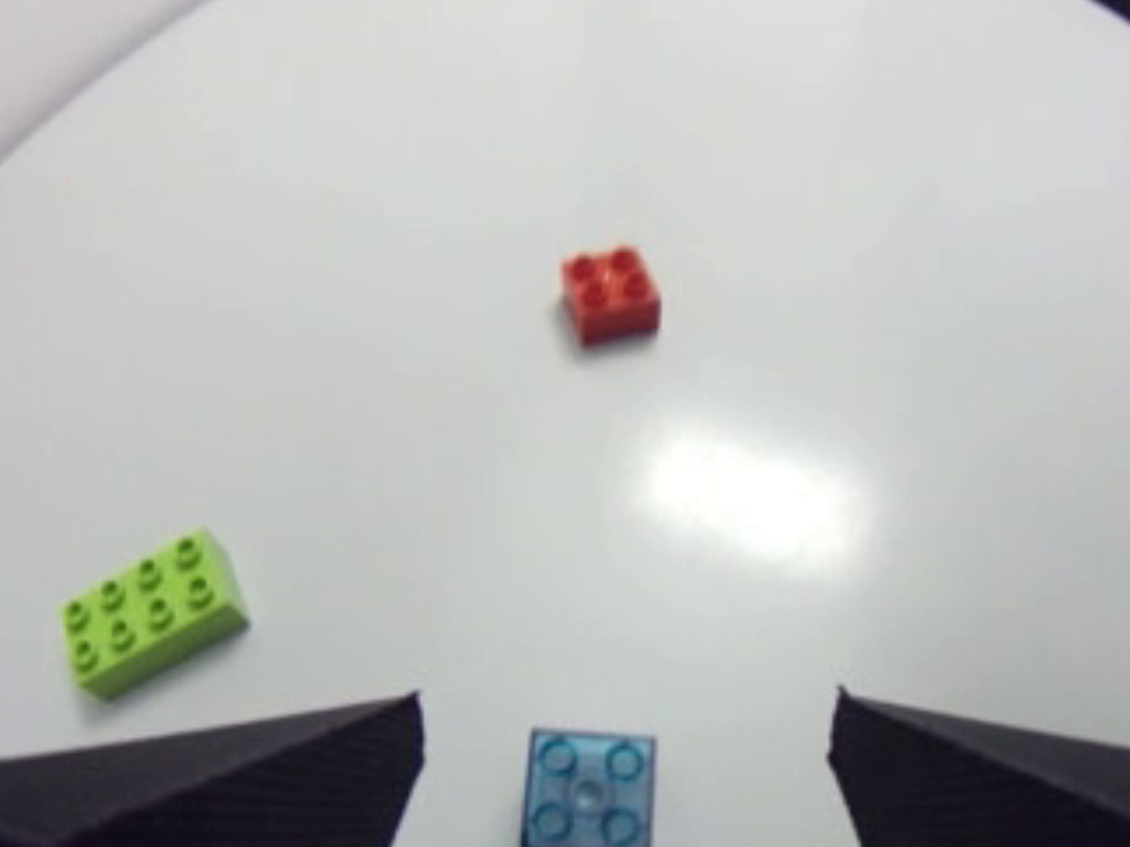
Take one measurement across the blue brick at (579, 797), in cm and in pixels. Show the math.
Physical size ≈ 3.0 cm
Endpoints: (527, 792), (652, 804)
Size in pixels = √((652 - 527)² + (804 - 792)²) = 126 px
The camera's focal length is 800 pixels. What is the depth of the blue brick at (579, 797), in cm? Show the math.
Distance from the camera = focal length · physical size / size in pixels = 800 · 3.0 / 126 = 19.0 cm
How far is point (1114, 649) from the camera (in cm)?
23.9
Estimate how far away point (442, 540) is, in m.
0.260
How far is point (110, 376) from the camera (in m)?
0.299
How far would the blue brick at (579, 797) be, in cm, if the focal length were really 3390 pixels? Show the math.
Distance from the camera = focal length · physical size / size in pixels = 3390 · 3.0 / 126 = 80.7 cm
